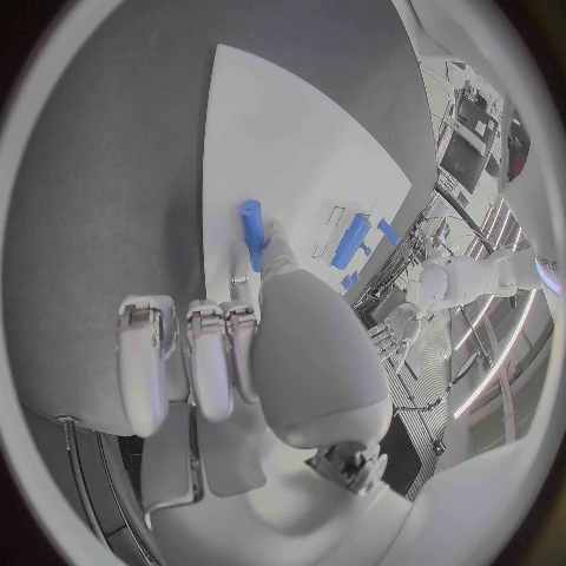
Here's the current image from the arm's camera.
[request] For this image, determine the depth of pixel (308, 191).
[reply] Depth: 126 mm.
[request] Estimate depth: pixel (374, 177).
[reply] That's 161 mm.
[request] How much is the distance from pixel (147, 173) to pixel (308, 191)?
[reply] It's about 117 mm.
